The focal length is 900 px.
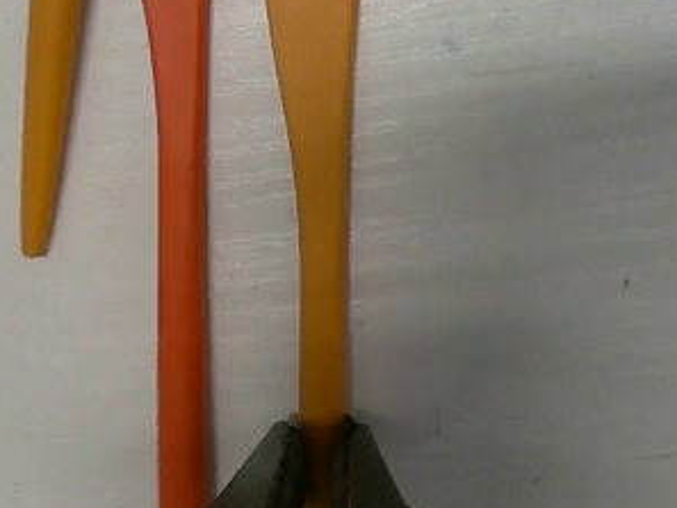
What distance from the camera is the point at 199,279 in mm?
139

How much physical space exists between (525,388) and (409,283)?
2.5 centimetres

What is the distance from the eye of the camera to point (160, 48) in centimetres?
13.2

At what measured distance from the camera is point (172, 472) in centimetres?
14.8

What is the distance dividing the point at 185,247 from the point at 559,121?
5.8 centimetres

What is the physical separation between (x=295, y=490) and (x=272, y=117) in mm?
55

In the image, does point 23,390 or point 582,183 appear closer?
point 582,183

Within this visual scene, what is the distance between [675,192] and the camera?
0.129 m

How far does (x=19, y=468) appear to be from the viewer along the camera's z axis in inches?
6.10

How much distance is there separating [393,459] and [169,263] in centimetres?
4.8

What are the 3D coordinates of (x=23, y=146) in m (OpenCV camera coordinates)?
(-0.048, -0.016, 0.138)

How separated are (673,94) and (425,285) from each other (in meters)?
0.045

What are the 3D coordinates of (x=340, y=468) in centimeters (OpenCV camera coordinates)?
(0.0, 3.3, 13.5)

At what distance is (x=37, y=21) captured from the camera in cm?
13.3

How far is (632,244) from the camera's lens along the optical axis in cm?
13.1

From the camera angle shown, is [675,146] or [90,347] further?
[90,347]

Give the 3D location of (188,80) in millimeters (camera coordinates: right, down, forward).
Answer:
(-22, -25, 133)

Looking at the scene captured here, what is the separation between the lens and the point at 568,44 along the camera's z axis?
126mm

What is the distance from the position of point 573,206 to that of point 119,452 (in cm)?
8.5

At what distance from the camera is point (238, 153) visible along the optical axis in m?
0.136
